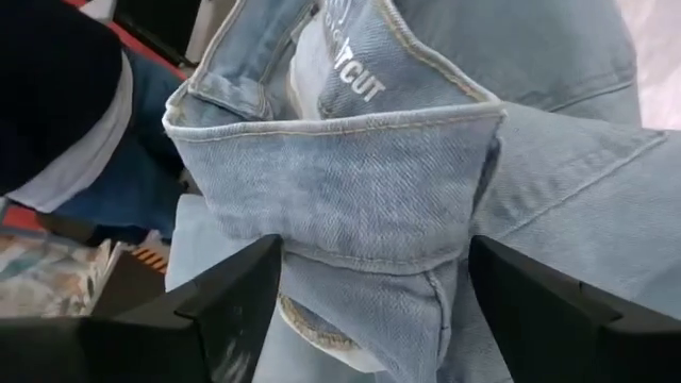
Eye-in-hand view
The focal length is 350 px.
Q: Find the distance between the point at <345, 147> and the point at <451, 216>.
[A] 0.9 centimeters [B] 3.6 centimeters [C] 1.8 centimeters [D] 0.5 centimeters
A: [B] 3.6 centimeters
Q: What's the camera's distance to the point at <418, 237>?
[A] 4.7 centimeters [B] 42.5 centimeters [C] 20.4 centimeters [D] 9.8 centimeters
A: [D] 9.8 centimeters
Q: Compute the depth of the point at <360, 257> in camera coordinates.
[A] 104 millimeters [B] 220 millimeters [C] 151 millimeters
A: [A] 104 millimeters
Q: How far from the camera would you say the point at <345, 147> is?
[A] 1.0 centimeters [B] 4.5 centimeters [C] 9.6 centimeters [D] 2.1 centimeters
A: [C] 9.6 centimeters
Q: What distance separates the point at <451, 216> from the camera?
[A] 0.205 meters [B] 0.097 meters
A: [B] 0.097 meters
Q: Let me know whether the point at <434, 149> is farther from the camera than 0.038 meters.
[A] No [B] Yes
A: [B] Yes
